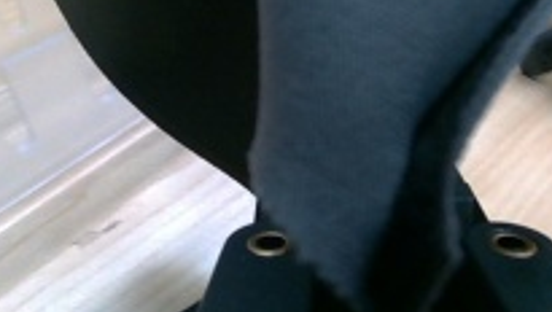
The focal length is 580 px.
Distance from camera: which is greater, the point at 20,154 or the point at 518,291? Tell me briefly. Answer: That would be the point at 20,154.
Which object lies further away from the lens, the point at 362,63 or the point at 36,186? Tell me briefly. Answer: I'd go with the point at 36,186.
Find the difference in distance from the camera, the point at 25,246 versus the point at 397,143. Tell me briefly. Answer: It's 15.8 cm farther away.
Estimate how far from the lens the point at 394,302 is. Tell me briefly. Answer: Close to 7.8 cm.
